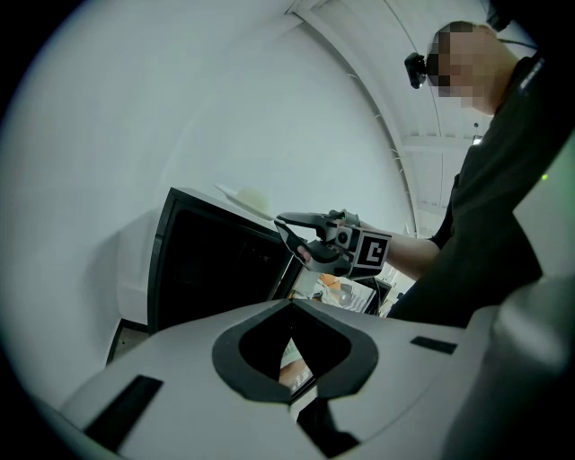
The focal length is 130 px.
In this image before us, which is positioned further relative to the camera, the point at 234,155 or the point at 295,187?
the point at 295,187

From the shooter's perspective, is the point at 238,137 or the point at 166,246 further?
the point at 238,137

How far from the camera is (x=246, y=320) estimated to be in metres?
0.070

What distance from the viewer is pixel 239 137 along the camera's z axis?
25.31 inches

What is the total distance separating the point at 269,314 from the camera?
0.079 metres

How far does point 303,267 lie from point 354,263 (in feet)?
0.778

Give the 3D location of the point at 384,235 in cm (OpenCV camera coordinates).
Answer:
(13.9, 0.8, 17.4)

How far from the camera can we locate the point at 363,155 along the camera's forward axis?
120.1 centimetres

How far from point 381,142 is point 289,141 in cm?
138.7

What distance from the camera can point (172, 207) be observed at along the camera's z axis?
0.230 metres

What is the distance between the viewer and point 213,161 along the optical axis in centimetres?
61.3

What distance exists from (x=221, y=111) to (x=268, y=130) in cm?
29.0

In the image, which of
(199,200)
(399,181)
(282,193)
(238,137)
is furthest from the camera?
(399,181)

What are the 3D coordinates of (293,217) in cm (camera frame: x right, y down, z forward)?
(0.8, -2.2, 23.4)

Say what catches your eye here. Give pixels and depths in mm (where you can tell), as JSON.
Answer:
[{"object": "fridge", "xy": [216, 269], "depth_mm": 589}, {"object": "plate", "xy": [243, 203]}]

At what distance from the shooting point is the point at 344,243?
200 mm

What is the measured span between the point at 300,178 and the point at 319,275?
27.58 inches

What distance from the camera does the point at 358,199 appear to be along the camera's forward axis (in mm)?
1308
